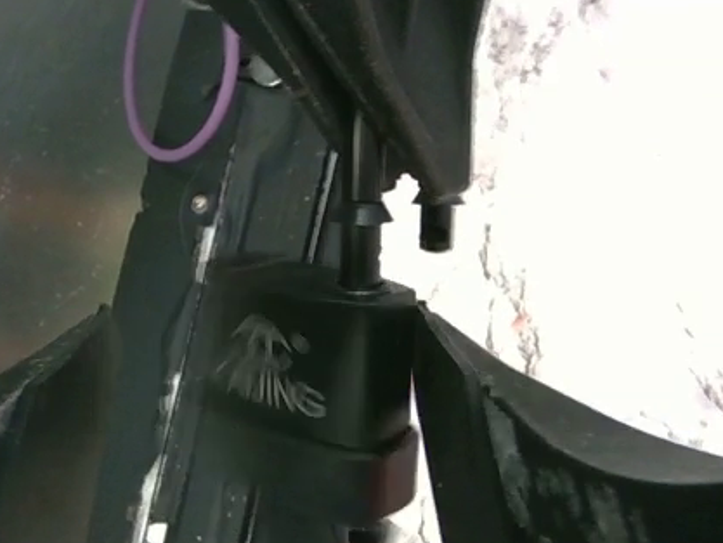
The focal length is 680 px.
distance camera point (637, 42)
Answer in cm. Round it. roughly 38 centimetres
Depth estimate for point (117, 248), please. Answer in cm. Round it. roughly 44 centimetres
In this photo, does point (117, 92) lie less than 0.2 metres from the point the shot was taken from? no
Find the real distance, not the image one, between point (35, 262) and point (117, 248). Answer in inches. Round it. roughly 3 inches
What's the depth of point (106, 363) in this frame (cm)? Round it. roughly 14 centimetres
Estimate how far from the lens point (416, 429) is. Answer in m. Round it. roughly 0.15 metres
